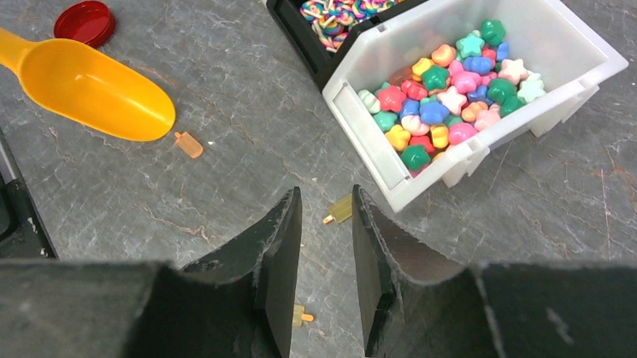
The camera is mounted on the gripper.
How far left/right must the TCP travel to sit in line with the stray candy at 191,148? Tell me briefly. Roughly 12 cm left.
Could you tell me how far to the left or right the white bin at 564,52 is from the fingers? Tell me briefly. 18 cm right or so.
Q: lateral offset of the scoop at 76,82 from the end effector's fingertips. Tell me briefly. Probably 21 cm left.
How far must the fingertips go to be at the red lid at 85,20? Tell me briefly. 43 cm in a straight line.
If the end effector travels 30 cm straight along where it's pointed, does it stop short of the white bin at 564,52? no
